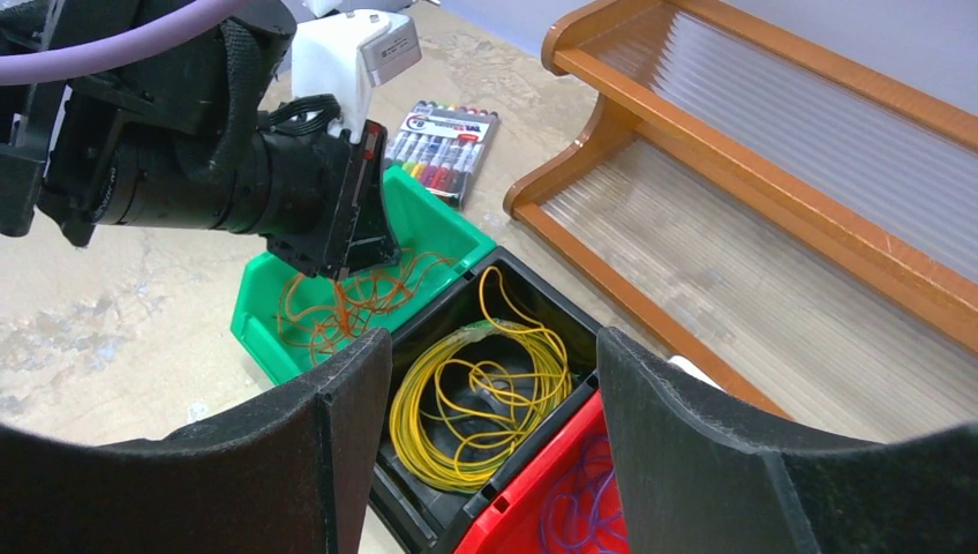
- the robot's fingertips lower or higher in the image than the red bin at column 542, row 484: higher
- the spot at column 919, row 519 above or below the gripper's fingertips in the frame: below
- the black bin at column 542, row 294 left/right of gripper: right
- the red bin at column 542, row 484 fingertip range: 17.3 cm
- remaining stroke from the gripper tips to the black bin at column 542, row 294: 12.7 cm
